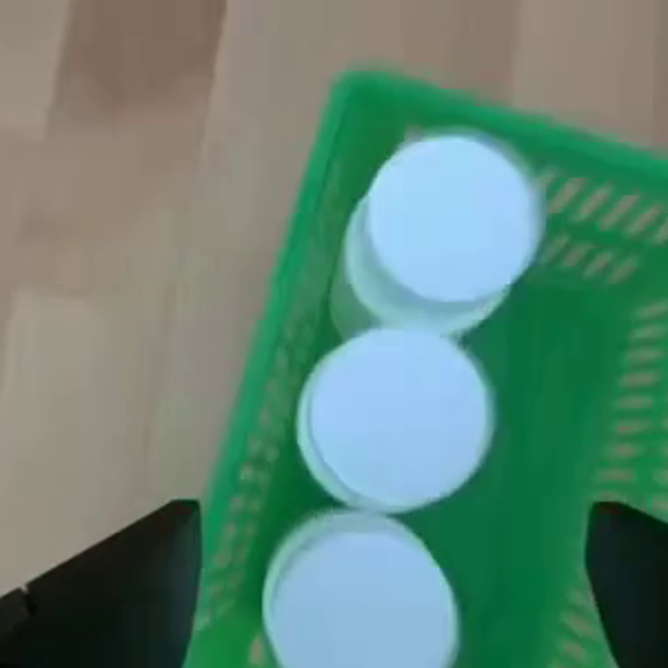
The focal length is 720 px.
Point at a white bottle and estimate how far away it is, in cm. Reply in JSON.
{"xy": [358, 598], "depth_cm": 14.1}
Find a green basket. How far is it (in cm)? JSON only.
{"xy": [620, 347], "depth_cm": 21.8}
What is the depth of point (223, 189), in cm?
22.5
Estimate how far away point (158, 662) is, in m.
0.088
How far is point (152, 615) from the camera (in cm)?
8.6
